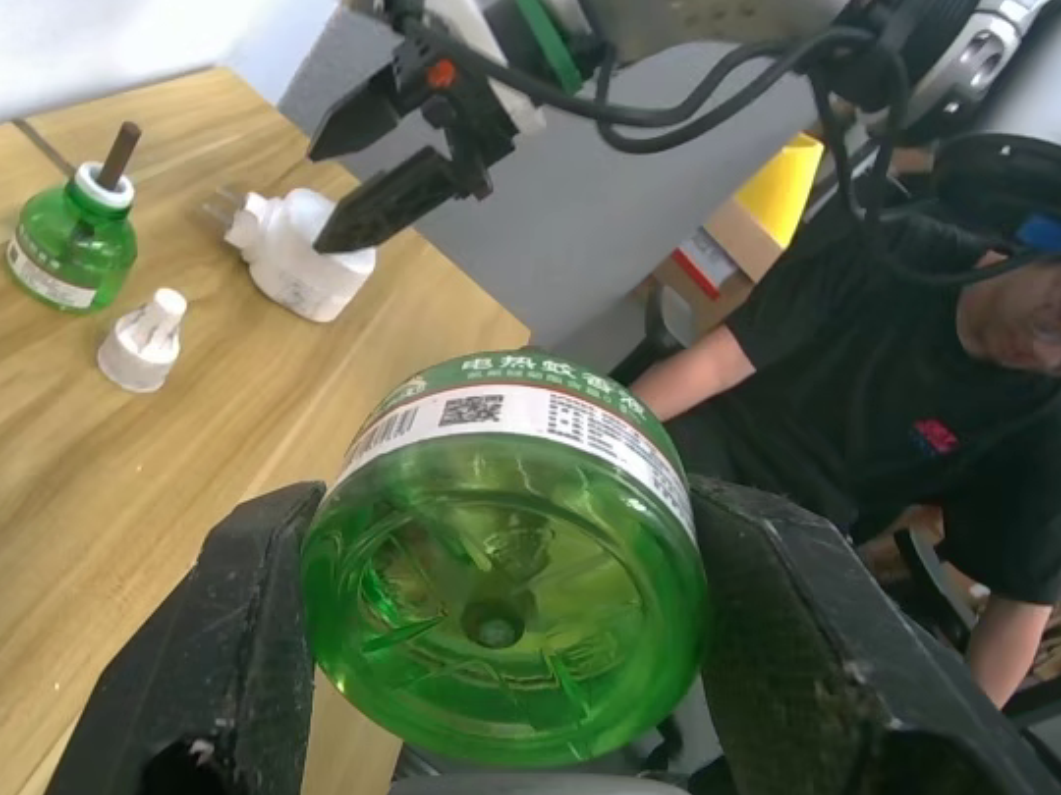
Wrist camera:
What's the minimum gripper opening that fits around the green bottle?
~4.2 cm
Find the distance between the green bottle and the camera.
~8.1 cm
